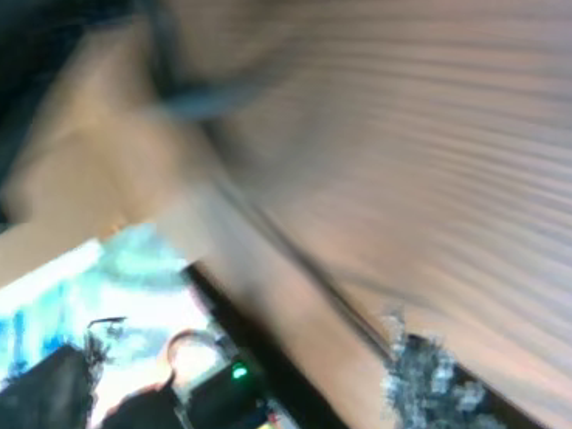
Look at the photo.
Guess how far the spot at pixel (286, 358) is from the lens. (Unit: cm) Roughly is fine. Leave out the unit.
43
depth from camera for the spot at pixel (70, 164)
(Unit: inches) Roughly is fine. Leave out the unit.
34
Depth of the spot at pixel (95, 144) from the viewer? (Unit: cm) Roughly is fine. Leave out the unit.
87
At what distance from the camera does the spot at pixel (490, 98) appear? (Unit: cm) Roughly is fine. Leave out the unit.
11
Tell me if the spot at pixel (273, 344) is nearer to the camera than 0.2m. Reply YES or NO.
NO
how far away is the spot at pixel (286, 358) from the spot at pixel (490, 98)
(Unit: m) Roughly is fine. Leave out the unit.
0.36
